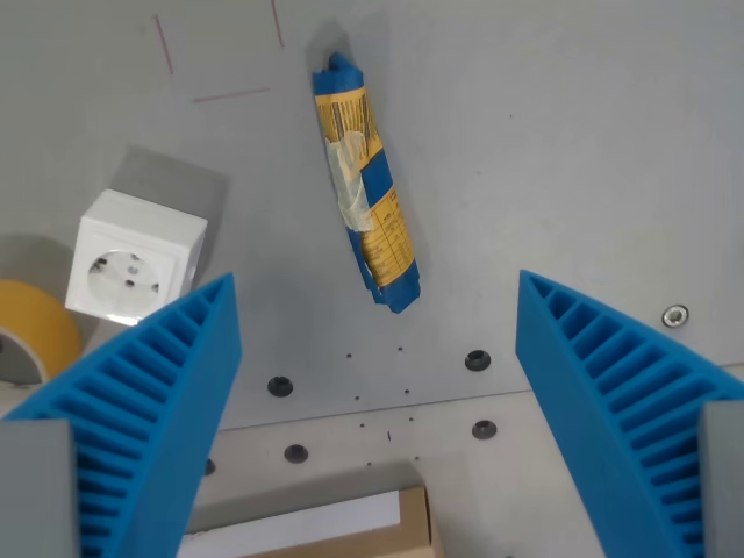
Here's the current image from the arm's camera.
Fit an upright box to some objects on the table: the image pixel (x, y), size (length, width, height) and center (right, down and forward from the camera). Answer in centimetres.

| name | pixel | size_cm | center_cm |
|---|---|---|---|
| blue and yellow wrapper | [377, 231] | [14.9, 3.2, 3.6] | [-0.3, -5.4, 41.6] |
| white power socket | [133, 257] | [6.6, 6.4, 4.8] | [-14.0, -1.1, 42.8] |

